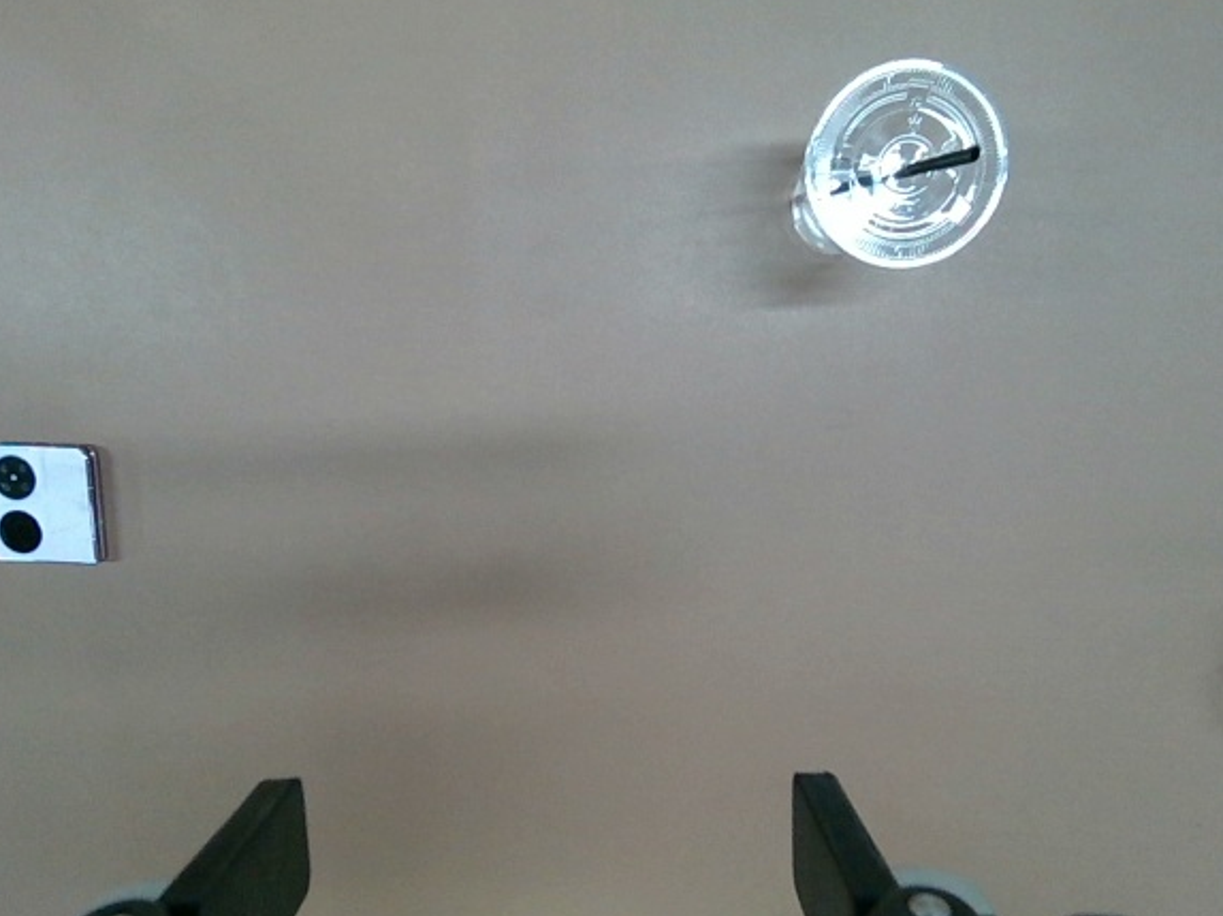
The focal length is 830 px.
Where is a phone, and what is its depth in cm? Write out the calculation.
Position in the image: (41, 485)
Edge pixels: (46, 445), (46, 560)
Span in the image = 560 - 445 = 115 px
Physical span: about 8.4 cm
Depth = focal length * physical span / span in the image = 830 * 8.4 / 115 = 60.6 cm
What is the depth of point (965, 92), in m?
0.390
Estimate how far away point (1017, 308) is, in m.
0.545
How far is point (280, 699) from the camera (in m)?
0.623
